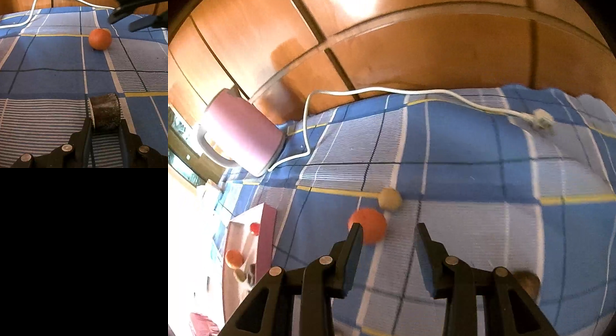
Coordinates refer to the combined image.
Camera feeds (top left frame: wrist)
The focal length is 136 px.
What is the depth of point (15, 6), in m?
0.339
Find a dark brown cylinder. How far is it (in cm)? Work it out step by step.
Location: (105, 110)
Opposite edges: (91, 117), (120, 111)
Apparent size = √((120 − 91)² + (117 − 111)²) = 30 px
Real size ≈ 2.4 cm
Distance from the camera = focal length × real size / apparent size = 136 × 2.4 / 30 = 10.9 cm
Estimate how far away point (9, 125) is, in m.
0.106
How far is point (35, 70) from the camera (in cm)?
16.6
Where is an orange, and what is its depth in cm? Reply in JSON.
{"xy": [100, 39], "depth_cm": 20.5}
